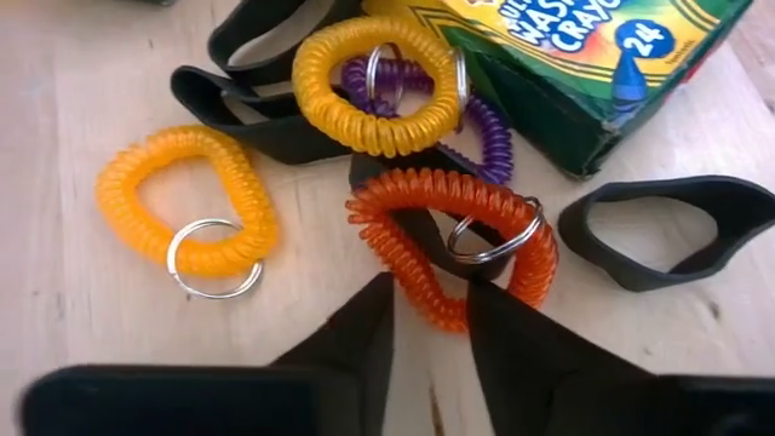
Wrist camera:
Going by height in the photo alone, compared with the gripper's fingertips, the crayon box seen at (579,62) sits higher.
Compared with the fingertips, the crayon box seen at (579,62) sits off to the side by 4.0 centimeters right.
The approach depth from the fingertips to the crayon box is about 1.6 centimeters.
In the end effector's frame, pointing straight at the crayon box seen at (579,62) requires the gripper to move up.
